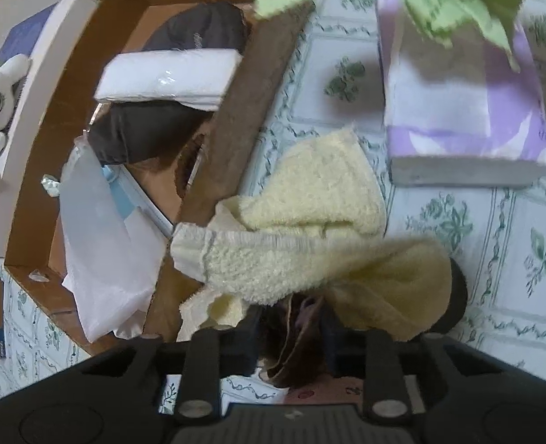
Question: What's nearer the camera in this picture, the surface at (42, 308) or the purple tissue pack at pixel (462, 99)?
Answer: Going with the purple tissue pack at pixel (462, 99).

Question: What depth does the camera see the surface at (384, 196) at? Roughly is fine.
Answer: Around 21 cm.

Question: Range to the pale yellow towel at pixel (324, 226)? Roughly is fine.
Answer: It's about 19 cm away.

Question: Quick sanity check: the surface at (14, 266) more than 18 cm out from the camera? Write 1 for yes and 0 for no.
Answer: 1

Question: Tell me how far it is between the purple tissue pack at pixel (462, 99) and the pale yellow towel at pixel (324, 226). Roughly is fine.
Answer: Close to 10 cm.

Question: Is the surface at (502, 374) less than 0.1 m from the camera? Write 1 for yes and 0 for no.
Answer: 1

